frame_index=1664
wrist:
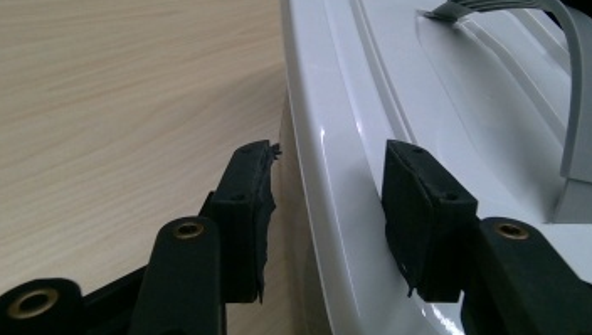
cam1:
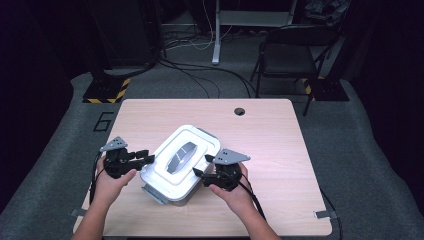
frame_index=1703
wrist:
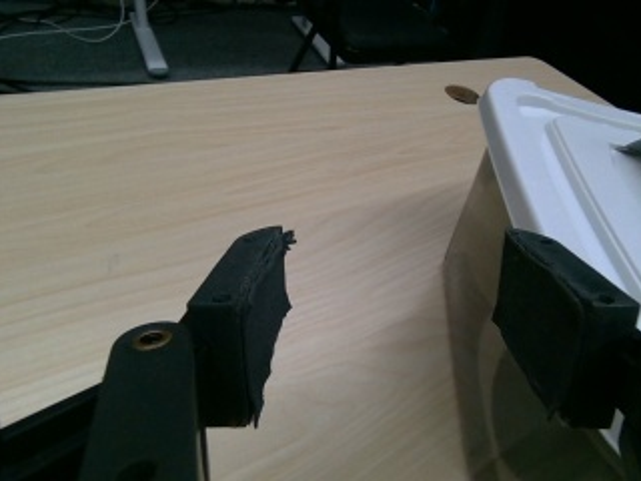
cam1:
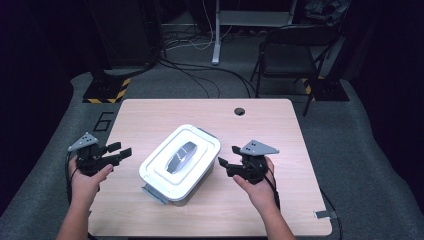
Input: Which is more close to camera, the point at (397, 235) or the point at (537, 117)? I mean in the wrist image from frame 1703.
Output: The point at (537, 117) is nearer the lens.
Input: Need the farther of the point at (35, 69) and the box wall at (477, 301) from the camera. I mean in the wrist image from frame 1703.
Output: The point at (35, 69) lies farther out.
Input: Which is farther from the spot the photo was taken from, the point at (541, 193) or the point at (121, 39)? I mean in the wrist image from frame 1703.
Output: The point at (121, 39) is further away.
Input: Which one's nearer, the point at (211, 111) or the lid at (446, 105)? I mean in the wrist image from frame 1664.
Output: I'd say the lid at (446, 105).
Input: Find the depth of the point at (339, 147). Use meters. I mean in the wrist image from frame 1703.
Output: I'd estimate 0.422 m.
